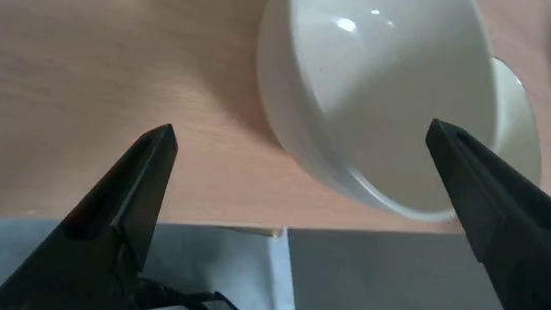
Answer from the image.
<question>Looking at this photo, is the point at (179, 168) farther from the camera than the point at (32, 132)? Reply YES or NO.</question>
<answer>YES.</answer>
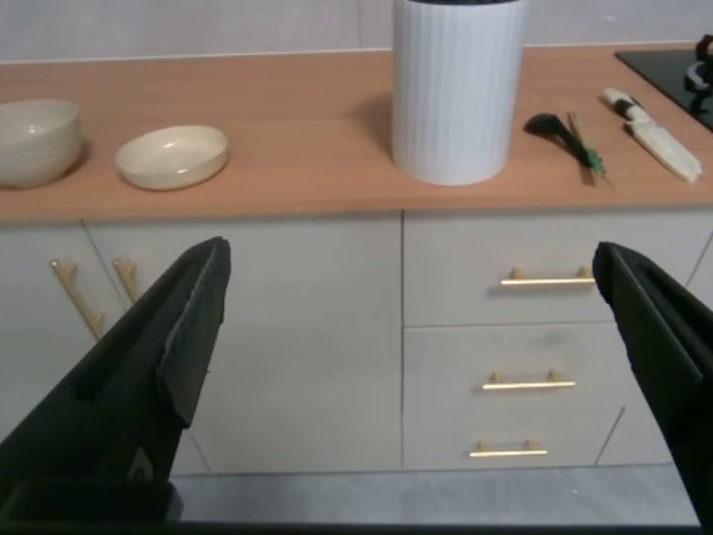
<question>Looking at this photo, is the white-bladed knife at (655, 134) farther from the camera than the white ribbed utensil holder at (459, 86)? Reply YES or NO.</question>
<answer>YES.</answer>
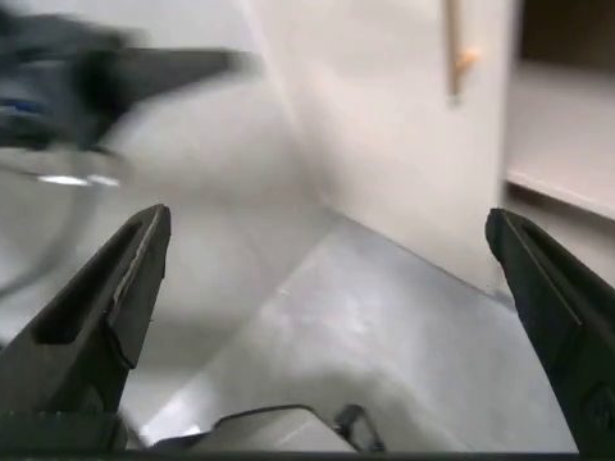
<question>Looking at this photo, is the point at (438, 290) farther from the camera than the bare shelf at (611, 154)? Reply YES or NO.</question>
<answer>YES.</answer>
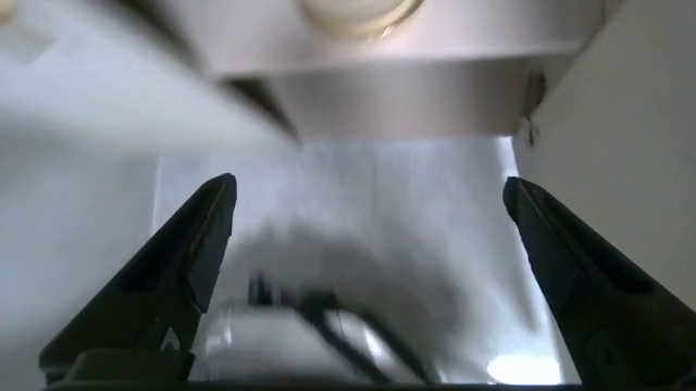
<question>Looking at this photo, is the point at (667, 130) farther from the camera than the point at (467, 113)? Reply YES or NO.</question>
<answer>NO.</answer>
